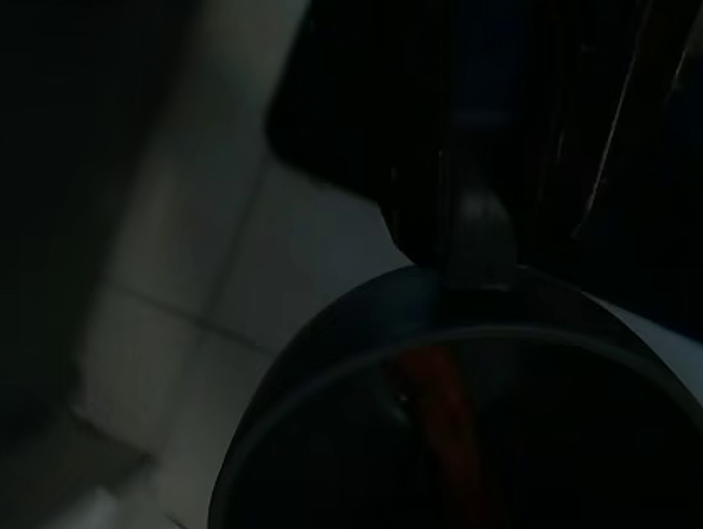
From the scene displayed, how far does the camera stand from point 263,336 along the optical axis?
2.123 ft

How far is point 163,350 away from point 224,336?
0.06 meters

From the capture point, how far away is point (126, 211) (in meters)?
0.64

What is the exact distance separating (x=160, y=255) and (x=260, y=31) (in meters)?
0.22

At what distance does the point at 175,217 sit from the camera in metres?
0.65

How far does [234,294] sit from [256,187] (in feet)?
0.33

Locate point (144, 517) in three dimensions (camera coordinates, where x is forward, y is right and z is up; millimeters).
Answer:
(675, -208, -256)

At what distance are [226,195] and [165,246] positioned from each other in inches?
2.99

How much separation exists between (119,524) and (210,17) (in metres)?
0.48

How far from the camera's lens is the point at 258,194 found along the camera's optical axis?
63.4cm

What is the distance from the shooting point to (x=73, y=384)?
670mm

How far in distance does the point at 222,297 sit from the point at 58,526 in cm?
24.0

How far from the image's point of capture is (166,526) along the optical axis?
674mm

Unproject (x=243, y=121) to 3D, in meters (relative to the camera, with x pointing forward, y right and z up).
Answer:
(0.629, -0.096, 0.127)

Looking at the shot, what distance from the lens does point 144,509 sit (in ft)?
2.21

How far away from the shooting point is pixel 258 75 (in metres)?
0.62

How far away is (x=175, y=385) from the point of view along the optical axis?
2.171 feet

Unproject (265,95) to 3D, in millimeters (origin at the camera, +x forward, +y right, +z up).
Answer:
(625, -75, 149)
